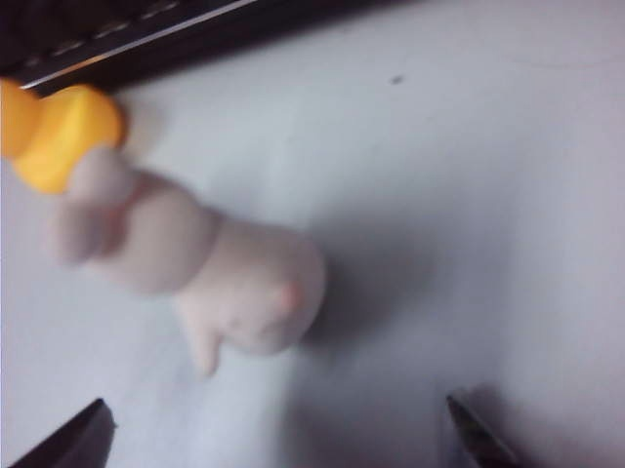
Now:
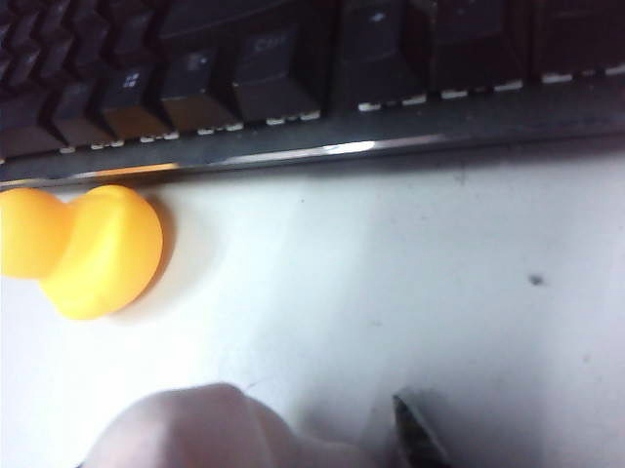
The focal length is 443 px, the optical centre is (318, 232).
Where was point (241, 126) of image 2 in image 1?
[177, 3]
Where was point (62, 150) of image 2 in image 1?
[30, 60]
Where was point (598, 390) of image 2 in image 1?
[437, 133]
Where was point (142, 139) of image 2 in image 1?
[98, 35]
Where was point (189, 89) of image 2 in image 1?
out of view
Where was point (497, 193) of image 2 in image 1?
[369, 33]
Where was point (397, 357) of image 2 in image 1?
[308, 154]
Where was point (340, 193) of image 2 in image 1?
[260, 61]
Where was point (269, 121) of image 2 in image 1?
out of view
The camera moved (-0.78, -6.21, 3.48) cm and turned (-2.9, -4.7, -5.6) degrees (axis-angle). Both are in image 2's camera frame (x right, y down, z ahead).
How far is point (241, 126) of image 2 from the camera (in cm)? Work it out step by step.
In image 1: (177, 3)
Lens distortion: small
With the camera's turn undone = (177, 3) rotated by (2.9, 4.7, 5.6) degrees = (237, -32)
Shift in y = -32 - 126 = -158 px
Pixels from centre = -32 - 232 = -264 px
Depth = (focal length * move down - pixels from centre * move ahead) / shift = (443 * (-6.21) - (-264) * 3.48) / (-158) = (-2751.03 - (-918.72)) / (-158) = -1832.31 / (-158) = 11.6 cm
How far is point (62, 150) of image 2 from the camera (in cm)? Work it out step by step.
In image 1: (30, 60)
Lens distortion: small
With the camera's turn undone = (30, 60) rotated by (2.9, 4.7, 5.6) degrees = (92, 17)
Shift in y = 17 - 150 = -133 px
Pixels from centre = 17 - 232 = -215 px
Depth = (focal length * move down - pixels from centre * move ahead) / shift = (443 * (-6.21) - (-215) * 3.48) / (-133) = (-2751.03 - (-748.2)) / (-133) = -2002.83 / (-133) = 15.1 cm
